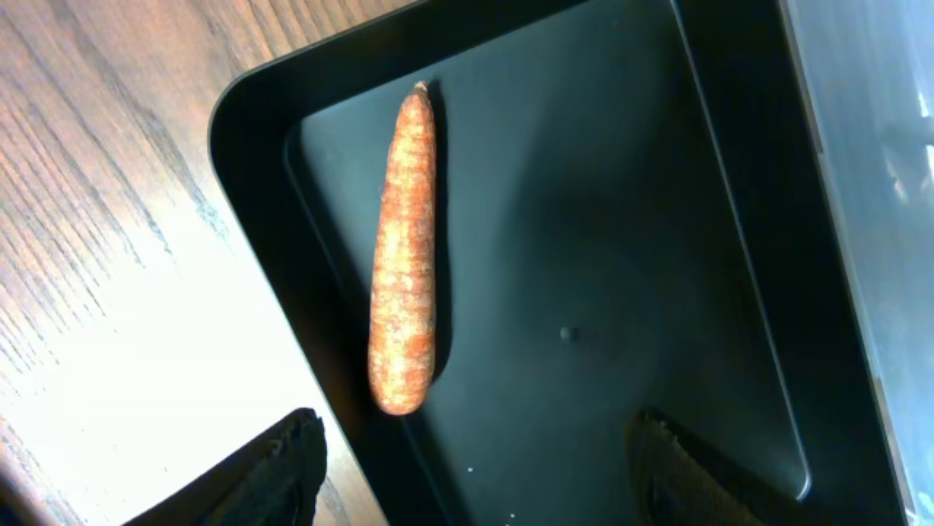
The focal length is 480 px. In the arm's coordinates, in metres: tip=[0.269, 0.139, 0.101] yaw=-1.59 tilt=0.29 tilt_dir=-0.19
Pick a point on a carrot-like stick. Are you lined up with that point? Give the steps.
Carrot-like stick: pixel (400, 352)
Going straight down, the gripper lands at: (454, 298)
Gap right in the picture ≈ -0.022 m
Gap up in the picture ≈ -0.015 m
Picture right, in the arm's axes = (cos(yaw), sin(yaw)) = (cos(-1.59), sin(-1.59)) = (-0.019, -1.000)
Picture up, in the arm's axes = (-sin(yaw), cos(yaw)) = (1.000, -0.019)
Move = gap right · picture right + gap up · picture up = -0.022 · (-0.019, -1.000) + (-0.015) · (1.000, -0.019) = (-0.015, 0.022) m
Goal = tip + move = (0.269, 0.139) + (-0.015, 0.022) = (0.254, 0.161) m
Length of the move = √((-0.015)² + 0.022²) = 0.027 m
Lined up (within 0.02 m)? 0.027 ≥ 0.02, so no
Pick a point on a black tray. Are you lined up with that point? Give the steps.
Black tray: pixel (591, 246)
Going straight down, the gripper lands at: (454, 298)
Gap right in the picture ≈ 0.058 m
Gap up in the picture ≈ 0.023 m
Picture right, in the arm's axes = (cos(yaw), sin(yaw)) = (cos(-1.59), sin(-1.59)) = (-0.019, -1.000)
Picture up, in the arm's axes = (-sin(yaw), cos(yaw)) = (1.000, -0.019)
Move = gap right · picture right + gap up · picture up = 0.058 · (-0.019, -1.000) + 0.023 · (1.000, -0.019) = (0.022, -0.058) m
Goal = tip + move = (0.269, 0.139) + (0.022, -0.058) = (0.291, 0.081) m
Length of the move = √(0.022² + (-0.058)²) = 0.062 m
Lined up (within 0.02 m)? 0.062 ≥ 0.02, so no
